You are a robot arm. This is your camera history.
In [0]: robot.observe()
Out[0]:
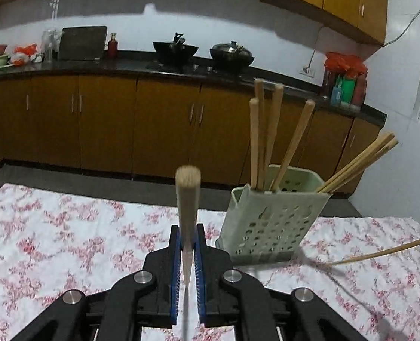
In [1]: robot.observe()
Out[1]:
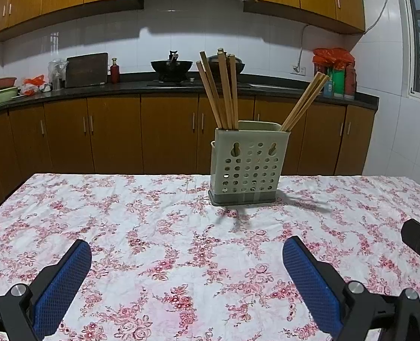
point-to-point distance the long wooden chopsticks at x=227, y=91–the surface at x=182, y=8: 1.91 m
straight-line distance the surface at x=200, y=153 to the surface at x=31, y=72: 1.92 m
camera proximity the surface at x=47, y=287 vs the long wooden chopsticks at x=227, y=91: the surface at x=47, y=287
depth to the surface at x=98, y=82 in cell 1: 1.77 m
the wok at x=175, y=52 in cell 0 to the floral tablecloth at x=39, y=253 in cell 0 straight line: 1.40 m
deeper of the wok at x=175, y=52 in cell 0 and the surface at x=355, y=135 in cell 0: the surface at x=355, y=135 in cell 0
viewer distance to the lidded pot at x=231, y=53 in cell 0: 1.39 m
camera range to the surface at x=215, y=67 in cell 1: 1.60 m
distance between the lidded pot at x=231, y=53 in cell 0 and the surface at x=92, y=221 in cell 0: 1.40 m
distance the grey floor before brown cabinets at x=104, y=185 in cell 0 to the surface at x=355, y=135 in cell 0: 1.95 m
